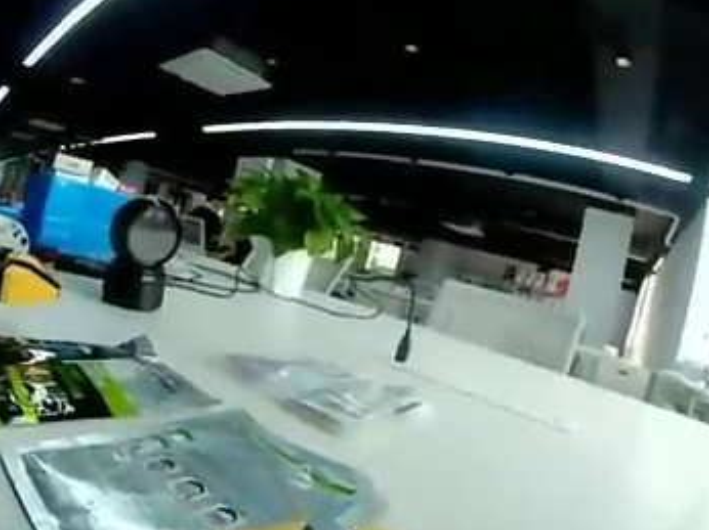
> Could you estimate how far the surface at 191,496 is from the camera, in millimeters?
152 millimeters
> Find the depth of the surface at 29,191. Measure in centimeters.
69.7 centimeters
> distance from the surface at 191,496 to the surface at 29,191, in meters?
0.846 meters
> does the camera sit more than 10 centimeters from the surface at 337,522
Yes
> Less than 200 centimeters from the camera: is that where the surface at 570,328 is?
Yes
